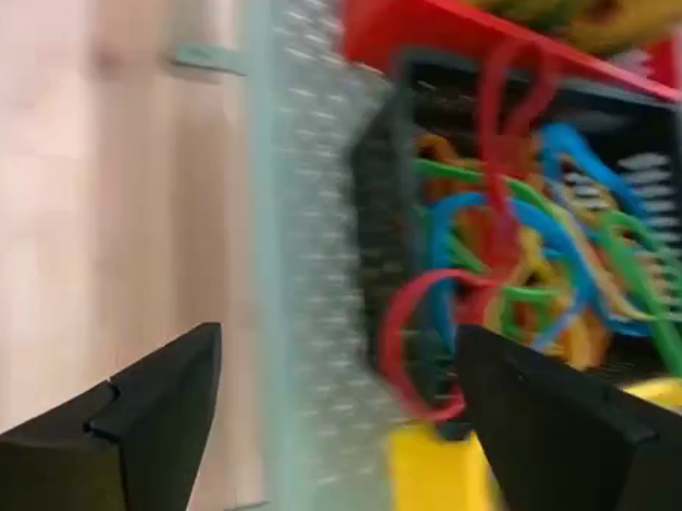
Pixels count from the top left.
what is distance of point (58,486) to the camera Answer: It's 4.4 cm away.
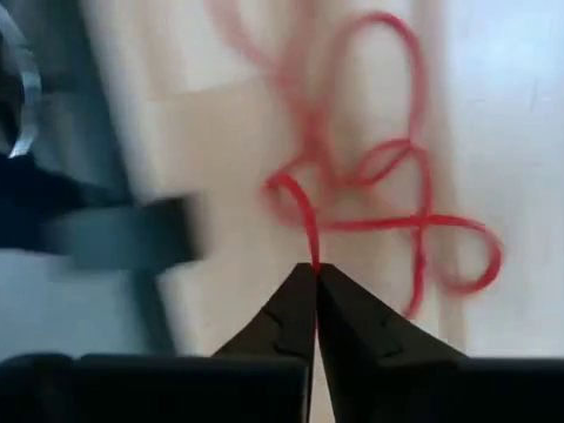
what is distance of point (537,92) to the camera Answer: It's 10.7 cm away.
